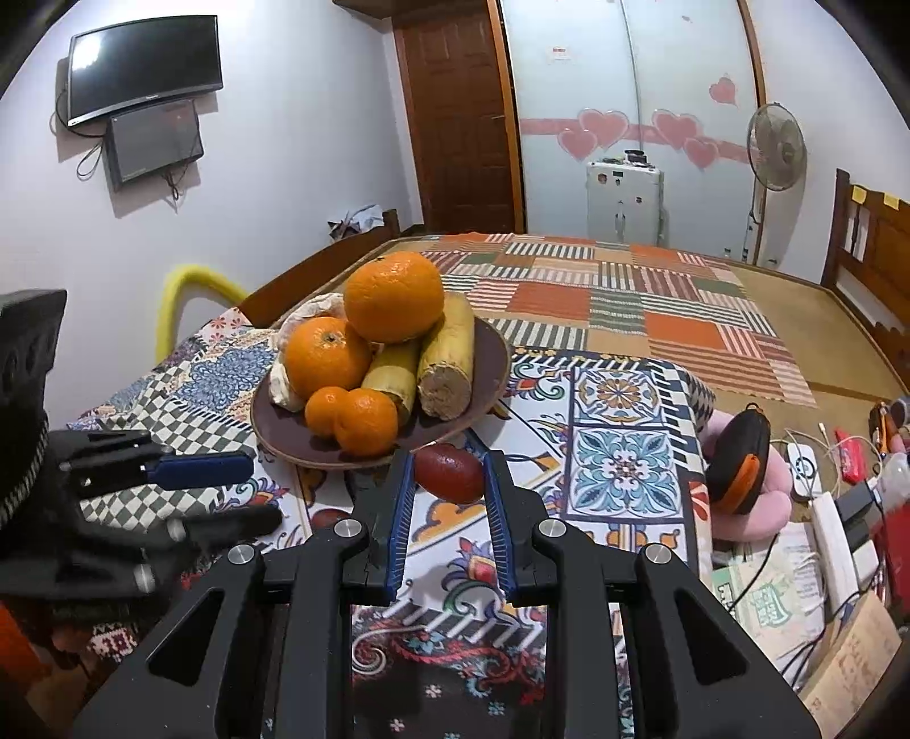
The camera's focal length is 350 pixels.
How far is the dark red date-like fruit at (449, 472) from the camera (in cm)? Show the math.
True size: about 2.0 cm
Endpoints: (449, 443), (449, 502)
Size in the image = 502 - 443 = 59 px
Distance = focal length * true size / size in the image = 350 * 2.0 / 59 = 11.9 cm
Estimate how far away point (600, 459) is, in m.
0.19
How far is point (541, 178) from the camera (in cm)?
173.6
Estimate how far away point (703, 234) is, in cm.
148.0
